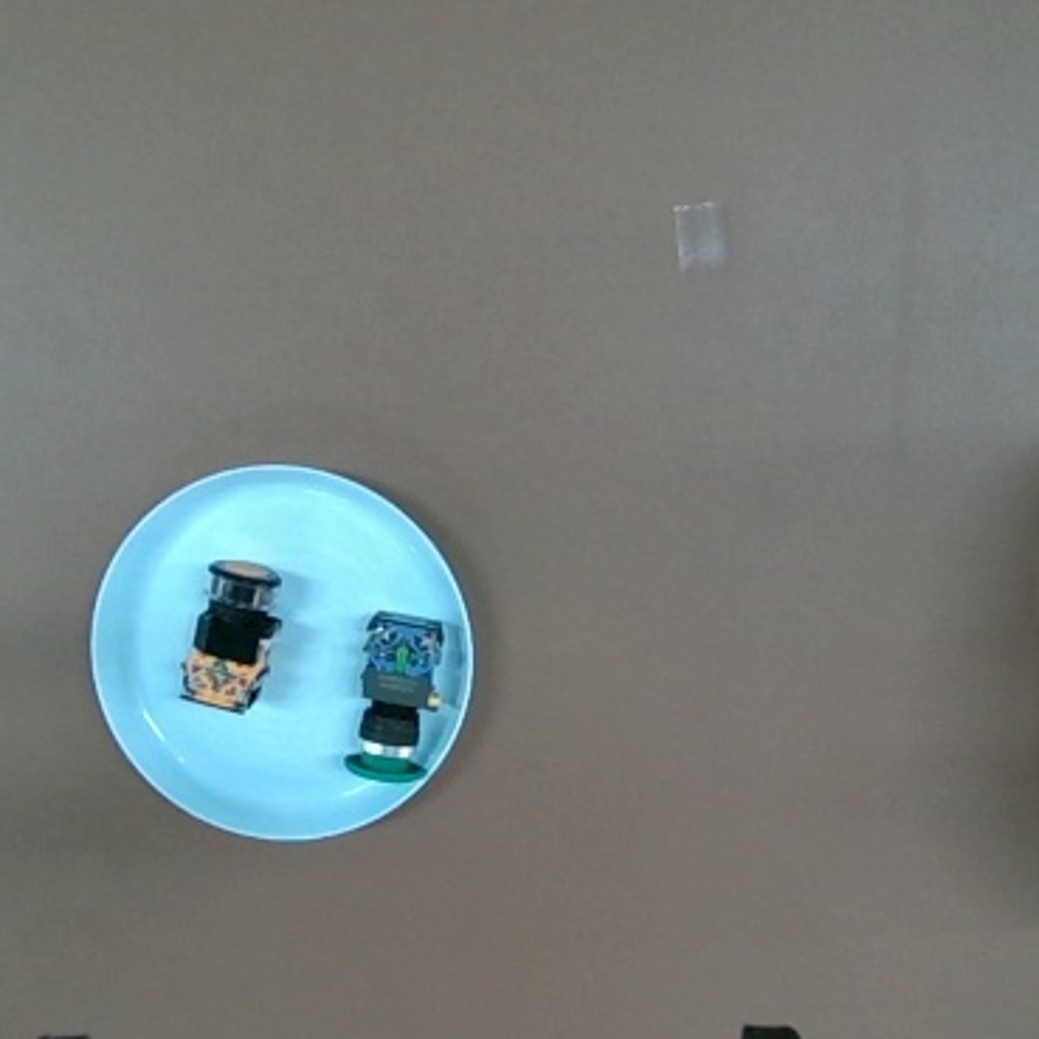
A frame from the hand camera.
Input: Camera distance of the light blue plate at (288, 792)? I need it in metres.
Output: roughly 0.550 metres
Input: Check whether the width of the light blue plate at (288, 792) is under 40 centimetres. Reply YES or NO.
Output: YES
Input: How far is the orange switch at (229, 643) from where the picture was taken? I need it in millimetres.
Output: roughly 510 millimetres
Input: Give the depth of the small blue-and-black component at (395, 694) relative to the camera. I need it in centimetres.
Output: roughly 51.2 centimetres
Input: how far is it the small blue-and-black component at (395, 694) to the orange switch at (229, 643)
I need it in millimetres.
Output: roughly 81 millimetres
